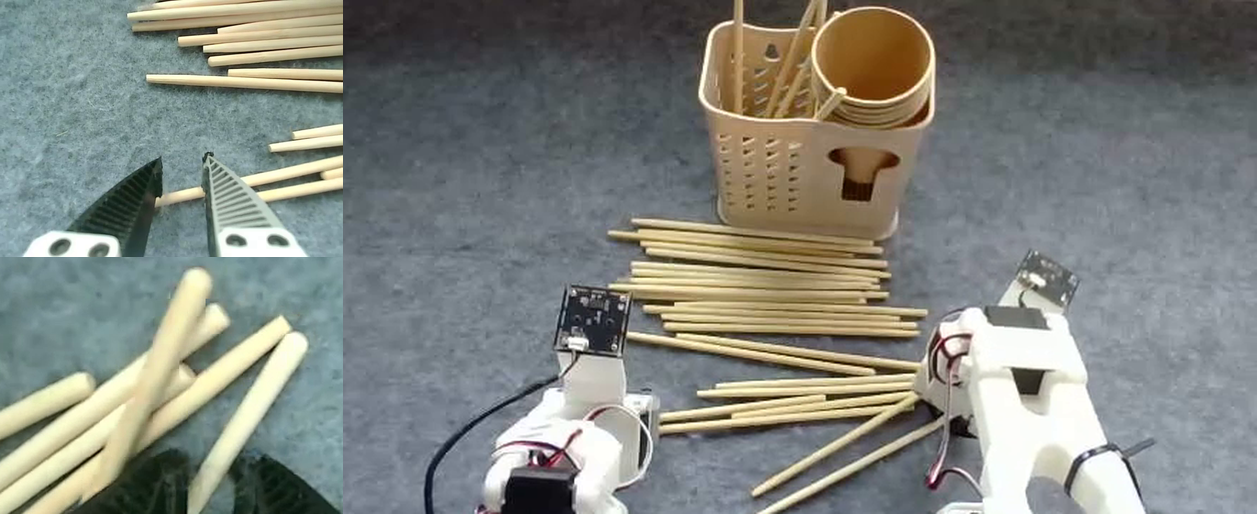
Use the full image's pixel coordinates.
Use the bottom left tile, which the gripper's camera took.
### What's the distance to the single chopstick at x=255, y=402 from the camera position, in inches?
Roughly 4.2 inches.

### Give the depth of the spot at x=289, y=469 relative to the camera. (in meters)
The depth is 0.112 meters.

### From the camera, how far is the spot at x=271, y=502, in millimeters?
The spot at x=271, y=502 sits about 101 millimeters away.

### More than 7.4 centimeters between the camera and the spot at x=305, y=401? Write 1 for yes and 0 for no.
1

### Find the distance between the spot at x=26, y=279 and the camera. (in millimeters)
Roughly 101 millimeters.

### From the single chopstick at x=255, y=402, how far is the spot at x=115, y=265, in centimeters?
Approximately 4.1 centimeters.

